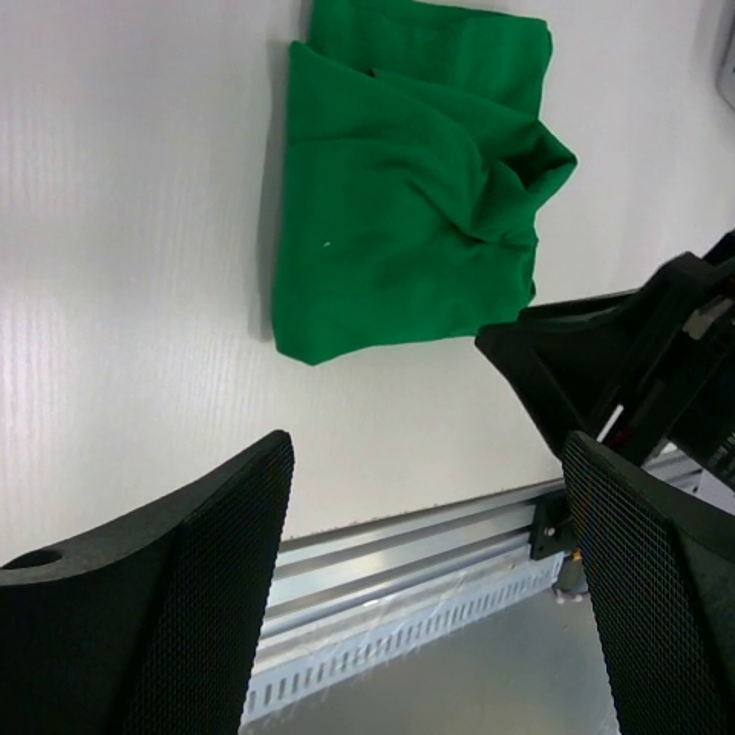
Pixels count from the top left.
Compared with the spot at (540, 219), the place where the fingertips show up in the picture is lower.
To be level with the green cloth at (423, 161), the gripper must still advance 22.4 centimetres.
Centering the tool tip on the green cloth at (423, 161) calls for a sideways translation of 0.4 centimetres left.
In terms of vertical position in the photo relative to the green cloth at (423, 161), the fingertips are further down.
